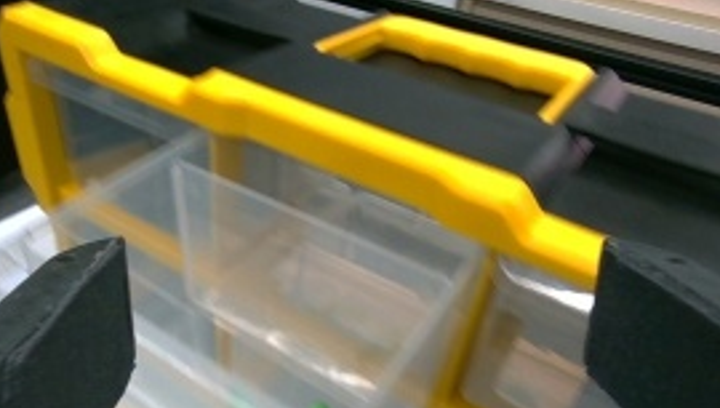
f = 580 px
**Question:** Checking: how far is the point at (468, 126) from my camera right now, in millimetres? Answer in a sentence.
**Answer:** The estimated depth of the point at (468, 126) from the camera is 208 millimetres.

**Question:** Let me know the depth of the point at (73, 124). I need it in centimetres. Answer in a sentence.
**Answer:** From where the picture was taken, the point at (73, 124) is about 29 centimetres away.

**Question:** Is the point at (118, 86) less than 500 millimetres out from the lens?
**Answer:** yep

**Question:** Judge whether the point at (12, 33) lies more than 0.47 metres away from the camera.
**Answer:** nope

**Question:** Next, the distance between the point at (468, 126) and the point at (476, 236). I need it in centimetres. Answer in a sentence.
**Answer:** The point at (476, 236) lies at a distance from the point at (468, 126) of about 5 centimetres.

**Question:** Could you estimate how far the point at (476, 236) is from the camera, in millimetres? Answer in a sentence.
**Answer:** In this image, the depth of the point at (476, 236) is roughly 179 millimetres.

